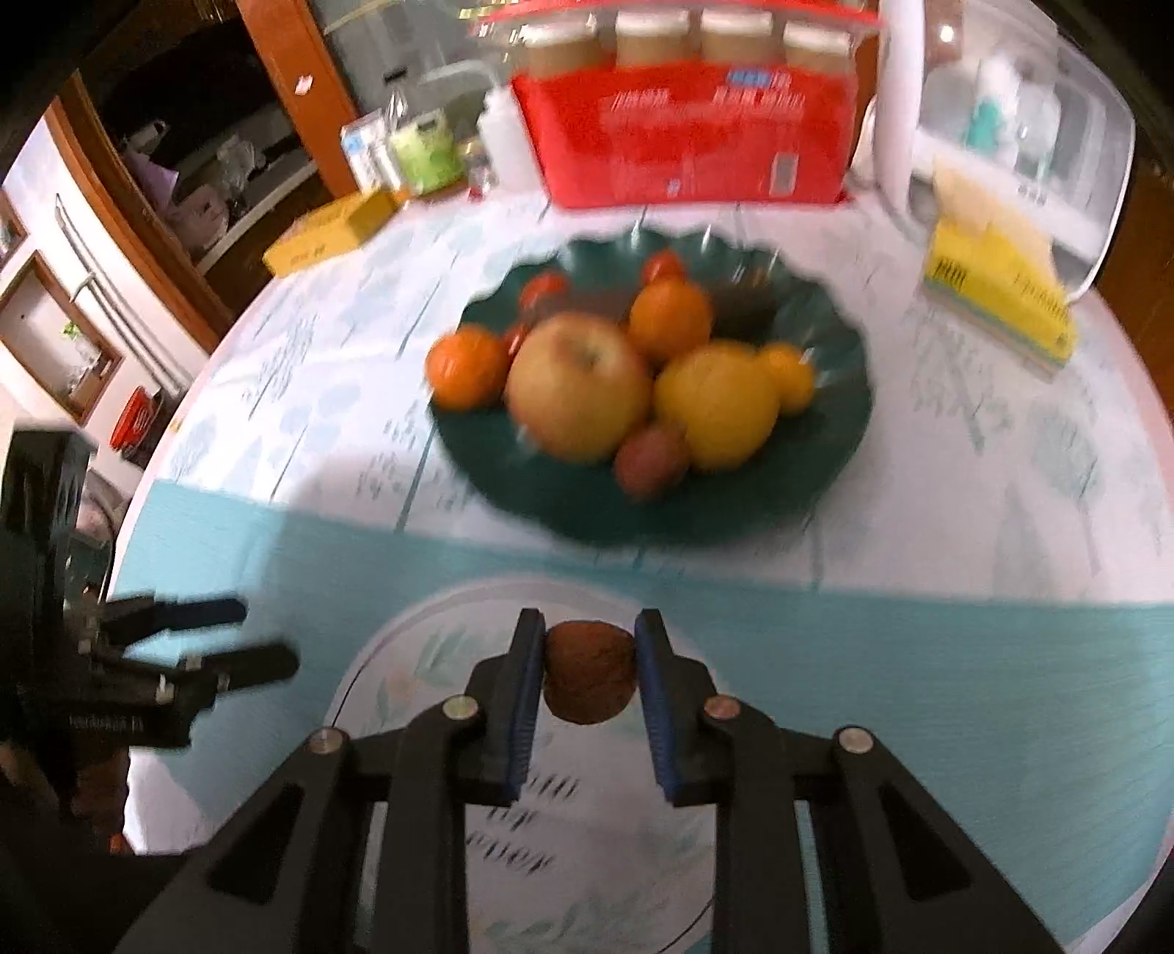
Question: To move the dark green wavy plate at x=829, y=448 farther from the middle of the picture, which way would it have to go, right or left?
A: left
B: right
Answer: B

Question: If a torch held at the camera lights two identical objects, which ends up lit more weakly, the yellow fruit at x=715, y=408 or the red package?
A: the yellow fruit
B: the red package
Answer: B

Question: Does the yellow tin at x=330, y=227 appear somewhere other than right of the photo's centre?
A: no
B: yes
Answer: B

